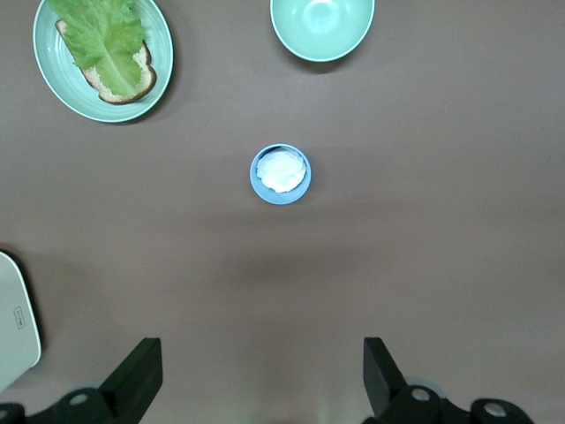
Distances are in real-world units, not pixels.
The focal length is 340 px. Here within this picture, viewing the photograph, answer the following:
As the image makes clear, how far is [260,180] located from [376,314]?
1.019ft

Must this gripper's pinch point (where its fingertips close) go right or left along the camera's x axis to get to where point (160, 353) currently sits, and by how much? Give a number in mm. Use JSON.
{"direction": "left", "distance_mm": 46}

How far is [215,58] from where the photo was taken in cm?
50.5

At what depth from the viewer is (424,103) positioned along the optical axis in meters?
0.51

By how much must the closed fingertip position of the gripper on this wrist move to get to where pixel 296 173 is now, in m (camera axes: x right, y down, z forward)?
(0.026, -0.123, 0.330)

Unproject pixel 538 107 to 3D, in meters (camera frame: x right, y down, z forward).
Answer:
(0.381, -0.163, 0.509)

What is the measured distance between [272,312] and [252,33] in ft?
1.47

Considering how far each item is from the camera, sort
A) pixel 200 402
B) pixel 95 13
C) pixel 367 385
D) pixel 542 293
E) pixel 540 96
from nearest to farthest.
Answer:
pixel 367 385
pixel 95 13
pixel 540 96
pixel 542 293
pixel 200 402

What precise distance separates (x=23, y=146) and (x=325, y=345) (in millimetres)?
603

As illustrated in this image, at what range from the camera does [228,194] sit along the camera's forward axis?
55.2 cm

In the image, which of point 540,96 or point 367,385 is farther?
point 540,96

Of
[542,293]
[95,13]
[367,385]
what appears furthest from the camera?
[542,293]

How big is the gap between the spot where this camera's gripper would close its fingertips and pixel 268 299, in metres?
0.44

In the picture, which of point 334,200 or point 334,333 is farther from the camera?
point 334,333

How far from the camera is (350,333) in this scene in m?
0.60

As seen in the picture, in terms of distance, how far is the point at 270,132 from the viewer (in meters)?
0.53

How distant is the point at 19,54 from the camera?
1.671 feet

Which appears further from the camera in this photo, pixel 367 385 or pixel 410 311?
pixel 410 311

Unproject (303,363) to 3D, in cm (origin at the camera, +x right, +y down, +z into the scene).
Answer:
(3.3, 26.9, 62.2)

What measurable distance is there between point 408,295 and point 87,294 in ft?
1.84

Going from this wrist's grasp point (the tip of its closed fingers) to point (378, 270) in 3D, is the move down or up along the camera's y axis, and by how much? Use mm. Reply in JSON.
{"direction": "down", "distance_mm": 30}

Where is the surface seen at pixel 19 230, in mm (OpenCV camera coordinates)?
(-450, 24, 575)

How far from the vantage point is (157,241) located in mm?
574

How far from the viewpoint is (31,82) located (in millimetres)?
519

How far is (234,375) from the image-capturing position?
0.63 meters

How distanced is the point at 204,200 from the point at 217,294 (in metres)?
0.17

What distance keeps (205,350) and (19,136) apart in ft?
1.54
